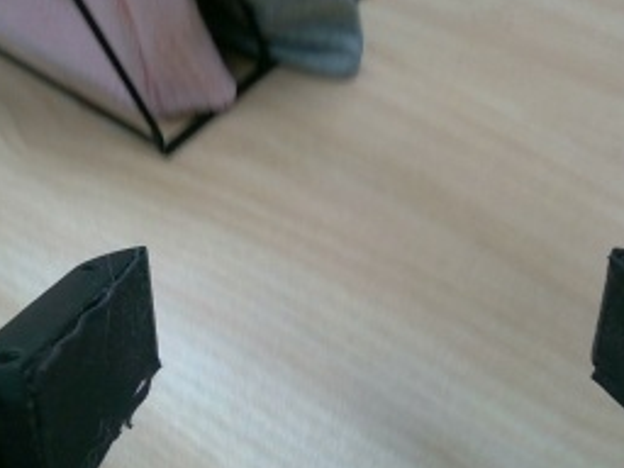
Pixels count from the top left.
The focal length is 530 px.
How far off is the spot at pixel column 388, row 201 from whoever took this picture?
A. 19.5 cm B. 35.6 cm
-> A
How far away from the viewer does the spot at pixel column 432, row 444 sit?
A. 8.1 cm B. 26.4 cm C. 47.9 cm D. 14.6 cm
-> D
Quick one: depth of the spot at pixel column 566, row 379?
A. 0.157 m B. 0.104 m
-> A
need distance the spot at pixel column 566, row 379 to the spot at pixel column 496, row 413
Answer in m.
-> 0.026 m
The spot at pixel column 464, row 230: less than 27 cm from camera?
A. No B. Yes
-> B
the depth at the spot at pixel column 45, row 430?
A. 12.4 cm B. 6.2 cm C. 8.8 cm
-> B
